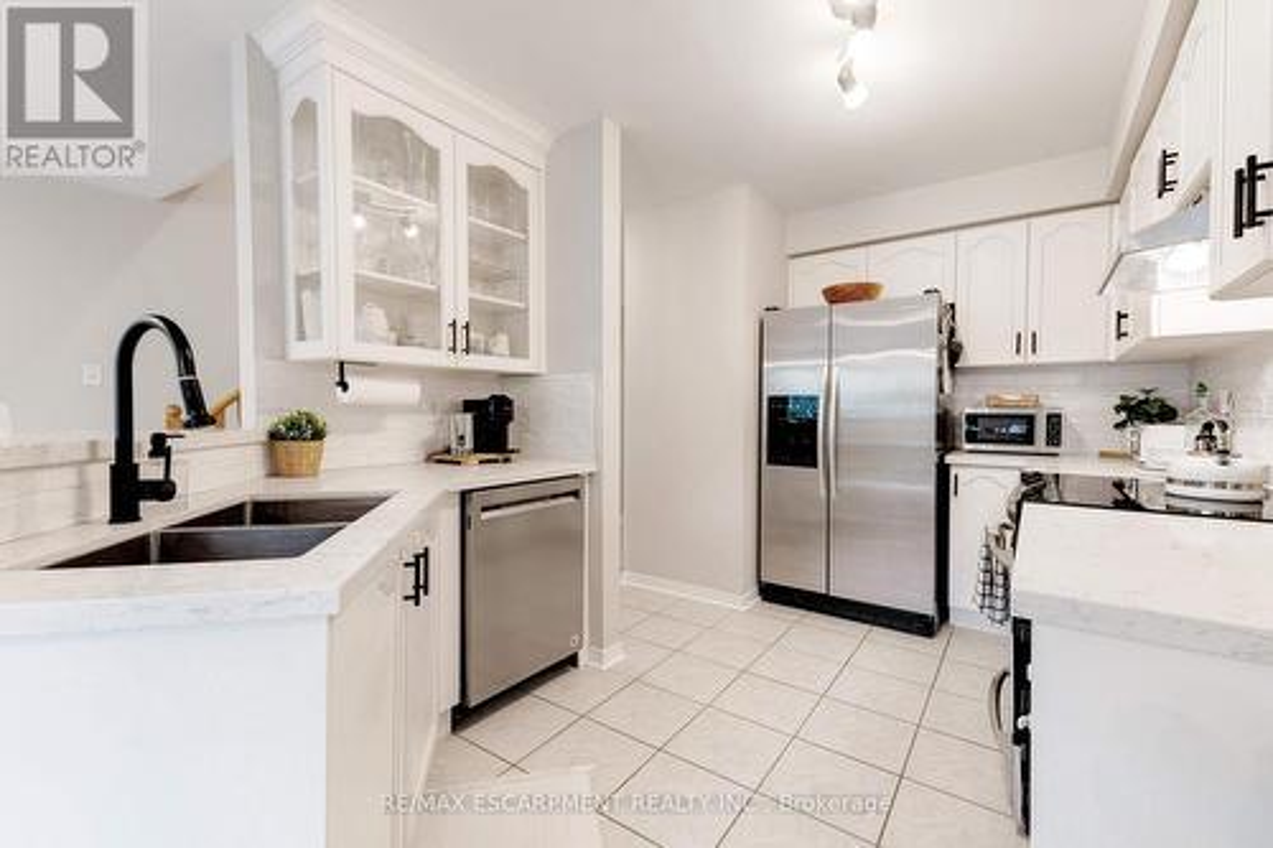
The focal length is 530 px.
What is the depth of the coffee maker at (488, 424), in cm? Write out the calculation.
Edge pixels: (490, 394), (490, 453)
Physical size ≈ 26.7 cm
Apparent size = 453 − 394 = 59 px
Depth = focal length × physical size / apparent size = 530 × 26.7 / 59 = 239.8 cm
